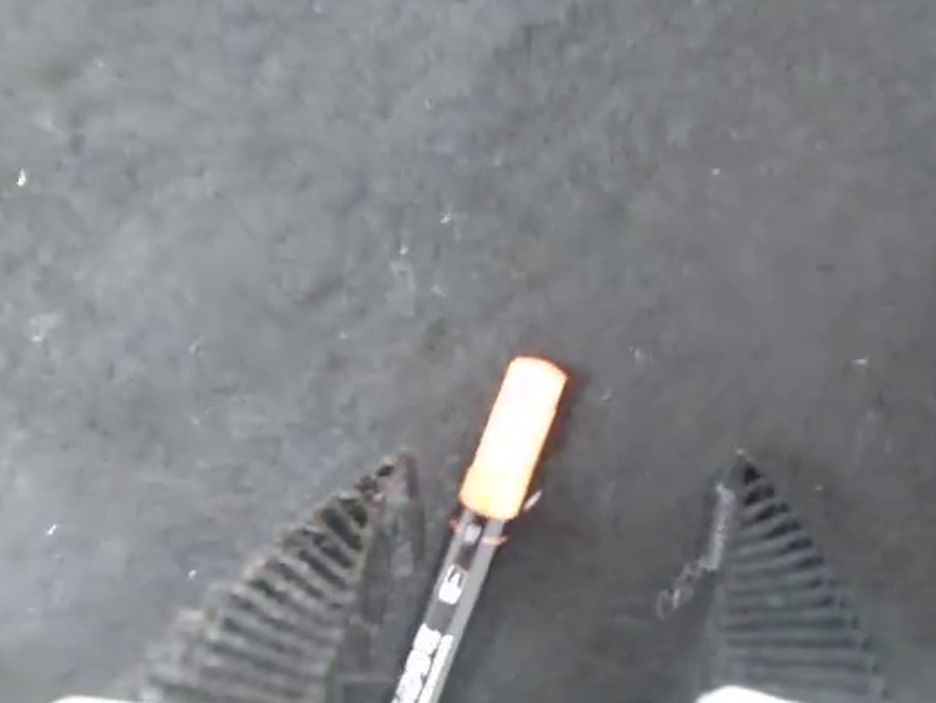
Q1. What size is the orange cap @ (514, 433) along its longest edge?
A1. My estimate is 2.9 cm.

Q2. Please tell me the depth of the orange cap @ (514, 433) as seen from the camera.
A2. The camera is 13.4 cm from the orange cap @ (514, 433).

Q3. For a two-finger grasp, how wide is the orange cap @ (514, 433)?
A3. Probably around 1.1 cm.

